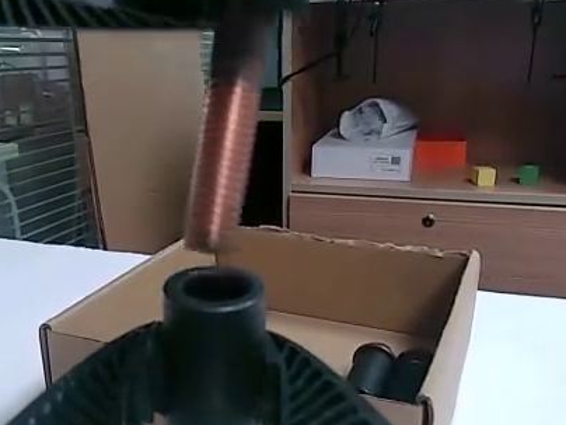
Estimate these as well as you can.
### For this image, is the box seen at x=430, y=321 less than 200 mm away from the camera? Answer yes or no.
No

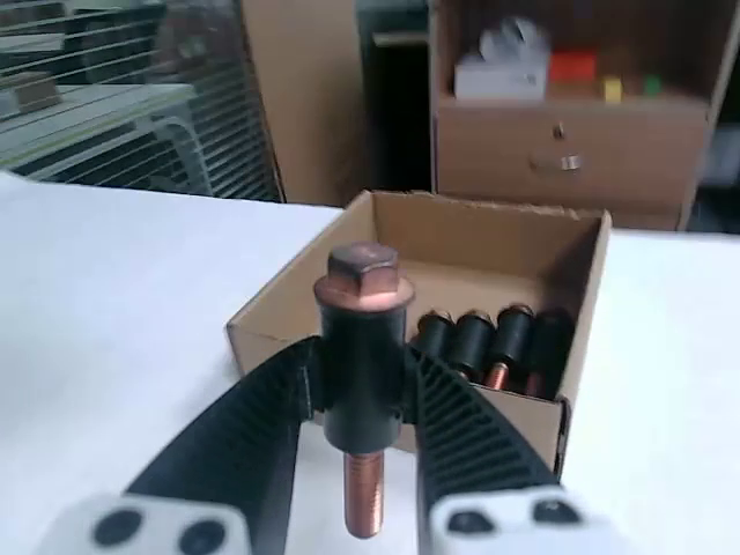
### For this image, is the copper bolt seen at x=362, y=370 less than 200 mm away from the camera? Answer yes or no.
Yes

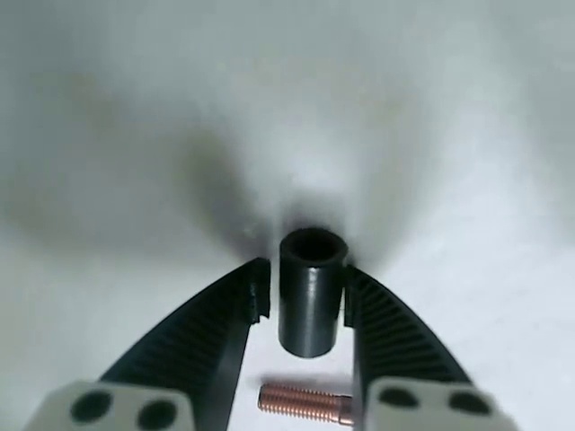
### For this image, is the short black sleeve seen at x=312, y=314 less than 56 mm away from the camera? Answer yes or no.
No

